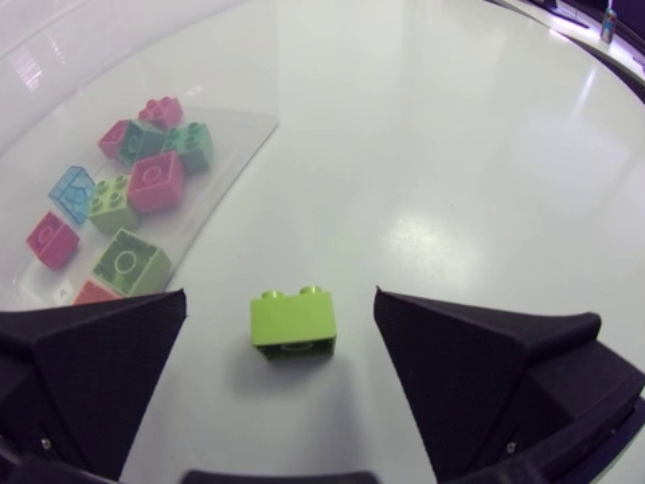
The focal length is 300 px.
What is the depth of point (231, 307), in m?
0.15
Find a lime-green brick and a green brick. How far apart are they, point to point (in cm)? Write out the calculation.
Lime-green brick: at (113, 215), depth ≈ 10.8 cm
Green brick: at (293, 324), depth ≈ 10.8 cm
Offset across the image ≈ 8.1 cm
Depth offset = 10.8 - 10.8 = 0.0 cm
Total distance = √(offset across the image² + depth offset²) = √(8.1² + 0.0²) = 8.1 cm
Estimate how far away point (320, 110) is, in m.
0.24
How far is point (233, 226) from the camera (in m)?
0.18
